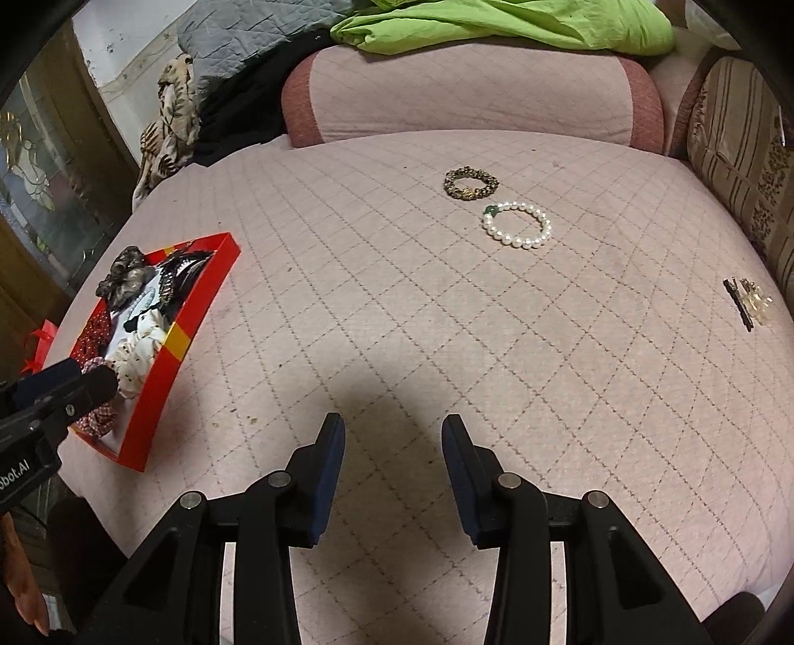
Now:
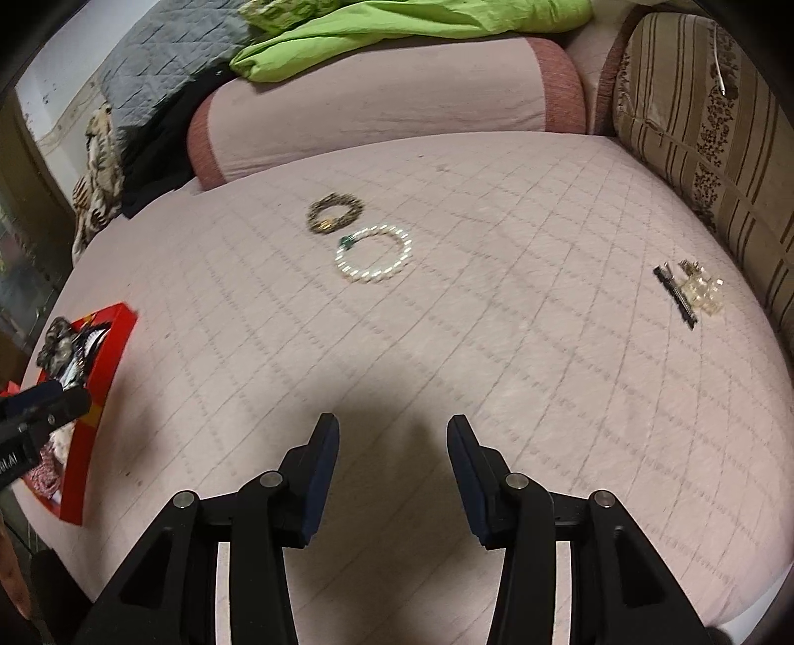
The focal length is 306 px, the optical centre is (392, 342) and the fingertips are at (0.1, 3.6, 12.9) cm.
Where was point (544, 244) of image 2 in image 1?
[649, 245]
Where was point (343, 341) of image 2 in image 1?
[507, 293]
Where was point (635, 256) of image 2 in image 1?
[711, 268]
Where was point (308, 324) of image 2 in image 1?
[469, 275]
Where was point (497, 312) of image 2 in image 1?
[625, 290]
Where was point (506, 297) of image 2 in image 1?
[630, 281]
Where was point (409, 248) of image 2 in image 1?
[550, 227]
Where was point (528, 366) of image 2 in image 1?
[650, 335]
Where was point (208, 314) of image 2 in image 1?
[343, 254]
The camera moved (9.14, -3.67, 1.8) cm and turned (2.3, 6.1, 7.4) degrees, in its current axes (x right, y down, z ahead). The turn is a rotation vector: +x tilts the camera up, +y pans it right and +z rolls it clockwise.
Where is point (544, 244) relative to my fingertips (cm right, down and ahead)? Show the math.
Same point in image 1: (649, 245)
Lens distortion: too large to triangulate
Estimated depth ≈ 22.5 cm
Right of the camera ≈ 12.8 cm
Down from the camera ≈ -8.3 cm
Offset = (right, down, depth) - fingertips = (12.8, -8.3, 22.5) - (0.1, 3.6, 12.9) = (12.7, -11.9, 9.6) cm
Between the fingers? no
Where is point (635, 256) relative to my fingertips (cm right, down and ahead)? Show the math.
Same point in image 1: (711, 268)
Lens distortion: too large to triangulate
Estimated depth ≈ 20.0 cm
Right of the camera ≈ 21.8 cm
Down from the camera ≈ -7.7 cm
Offset = (right, down, depth) - fingertips = (21.8, -7.7, 20.0) - (0.1, 3.6, 12.9) = (21.7, -11.3, 7.1) cm
Between the fingers? no
